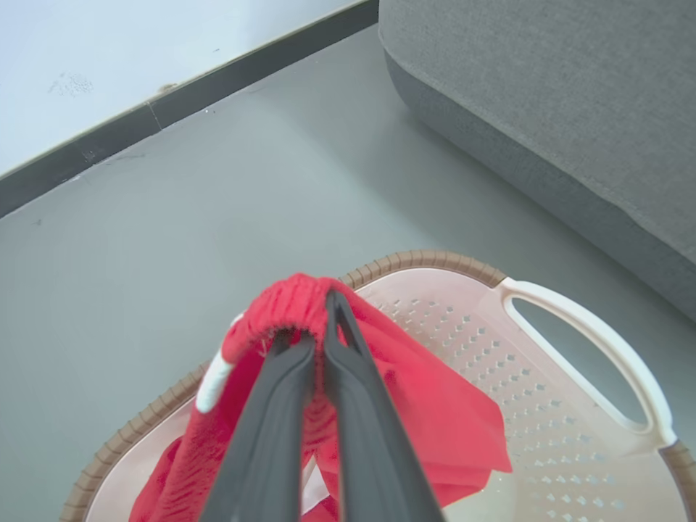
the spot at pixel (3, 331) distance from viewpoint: 0.41 meters
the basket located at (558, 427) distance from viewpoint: 0.24 meters
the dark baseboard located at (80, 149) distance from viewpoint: 0.51 meters
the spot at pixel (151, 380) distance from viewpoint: 0.38 meters
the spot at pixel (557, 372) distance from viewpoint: 0.22 meters
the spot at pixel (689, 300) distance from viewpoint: 0.31 meters
